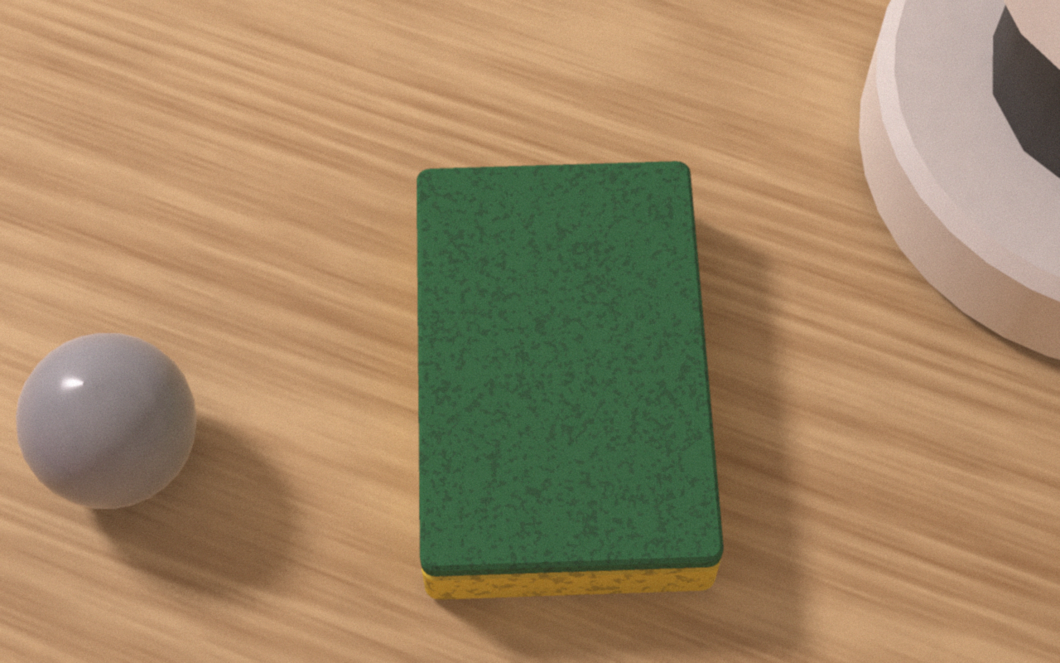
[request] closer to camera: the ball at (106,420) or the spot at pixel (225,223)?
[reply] ball at (106,420)
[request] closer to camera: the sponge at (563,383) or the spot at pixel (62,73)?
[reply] sponge at (563,383)
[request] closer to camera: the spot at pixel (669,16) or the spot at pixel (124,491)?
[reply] spot at pixel (124,491)
